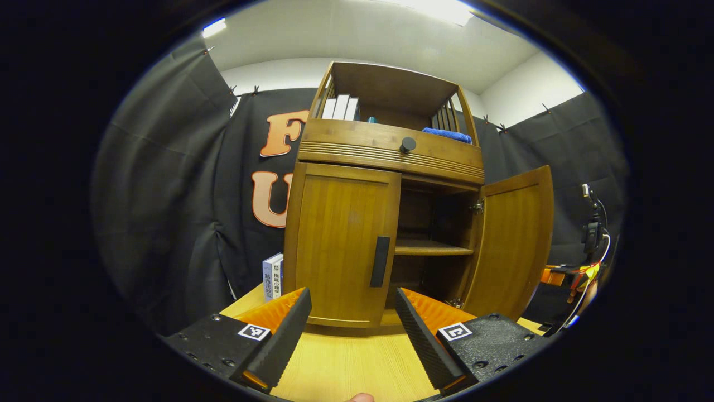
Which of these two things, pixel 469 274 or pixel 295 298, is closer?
pixel 295 298

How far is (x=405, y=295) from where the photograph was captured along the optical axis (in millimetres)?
126

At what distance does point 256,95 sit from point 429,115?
1.131 metres

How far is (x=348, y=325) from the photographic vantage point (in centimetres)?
39.6

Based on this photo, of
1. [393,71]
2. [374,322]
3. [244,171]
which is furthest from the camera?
[244,171]

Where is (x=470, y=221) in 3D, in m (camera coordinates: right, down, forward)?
(0.365, 0.065, 0.481)

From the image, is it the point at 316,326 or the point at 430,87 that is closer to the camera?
the point at 316,326

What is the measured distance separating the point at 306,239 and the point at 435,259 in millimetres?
569

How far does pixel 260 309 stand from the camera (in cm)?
9.2

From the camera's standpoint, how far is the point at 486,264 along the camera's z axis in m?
0.365

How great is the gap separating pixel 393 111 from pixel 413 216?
2.124 feet

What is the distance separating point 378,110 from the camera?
2.753ft

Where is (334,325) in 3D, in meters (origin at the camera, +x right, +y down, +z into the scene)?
(-0.061, 0.396, 0.398)

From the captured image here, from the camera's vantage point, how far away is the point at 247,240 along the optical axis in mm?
857

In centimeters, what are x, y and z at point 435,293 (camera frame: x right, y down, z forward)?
(33.4, 42.5, 60.2)

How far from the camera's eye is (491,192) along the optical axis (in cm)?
39.3

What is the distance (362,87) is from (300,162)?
612mm

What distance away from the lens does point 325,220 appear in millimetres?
418

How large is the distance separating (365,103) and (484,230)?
34.50 inches

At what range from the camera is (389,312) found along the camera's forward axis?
54.2 cm

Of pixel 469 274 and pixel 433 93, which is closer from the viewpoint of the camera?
pixel 469 274

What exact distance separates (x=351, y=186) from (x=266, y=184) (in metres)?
0.599

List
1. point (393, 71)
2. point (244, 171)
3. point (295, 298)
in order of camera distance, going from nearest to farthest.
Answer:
point (295, 298), point (393, 71), point (244, 171)
